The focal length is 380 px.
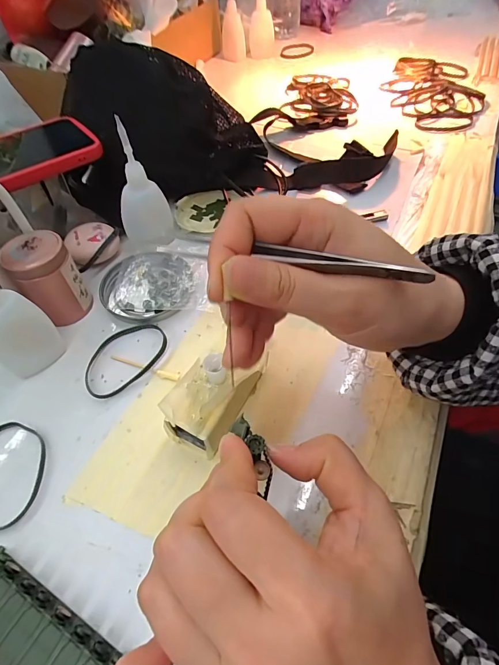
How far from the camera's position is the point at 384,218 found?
374 millimetres

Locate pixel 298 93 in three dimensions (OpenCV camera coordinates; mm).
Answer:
(73, -361, 566)

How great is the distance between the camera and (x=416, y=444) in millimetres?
240

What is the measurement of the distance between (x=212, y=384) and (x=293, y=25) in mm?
821

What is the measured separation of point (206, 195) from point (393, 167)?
222 millimetres

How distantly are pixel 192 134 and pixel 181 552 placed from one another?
1.204 feet

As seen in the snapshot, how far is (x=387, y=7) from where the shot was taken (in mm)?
781

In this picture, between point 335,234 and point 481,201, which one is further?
point 481,201

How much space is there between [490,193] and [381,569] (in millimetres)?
398

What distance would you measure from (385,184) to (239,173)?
16.3 cm

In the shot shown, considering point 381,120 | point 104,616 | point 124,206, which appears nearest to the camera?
point 104,616

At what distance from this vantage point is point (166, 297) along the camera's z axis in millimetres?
316

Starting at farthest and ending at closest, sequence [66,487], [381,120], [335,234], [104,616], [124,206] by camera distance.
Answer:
[381,120], [124,206], [66,487], [104,616], [335,234]

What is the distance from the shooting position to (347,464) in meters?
0.154

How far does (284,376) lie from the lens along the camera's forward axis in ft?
0.897

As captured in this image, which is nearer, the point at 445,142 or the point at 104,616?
the point at 104,616

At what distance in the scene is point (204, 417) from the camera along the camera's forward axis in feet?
0.730

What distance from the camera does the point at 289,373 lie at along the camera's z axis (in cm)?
27.4

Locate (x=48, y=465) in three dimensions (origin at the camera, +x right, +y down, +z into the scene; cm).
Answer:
(-13.0, 8.6, 24.3)

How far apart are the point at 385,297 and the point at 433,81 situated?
0.570 m

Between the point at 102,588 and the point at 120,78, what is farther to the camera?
the point at 120,78

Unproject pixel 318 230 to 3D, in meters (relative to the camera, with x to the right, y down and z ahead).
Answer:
(0.031, -0.046, 0.168)

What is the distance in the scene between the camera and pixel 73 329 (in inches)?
12.55
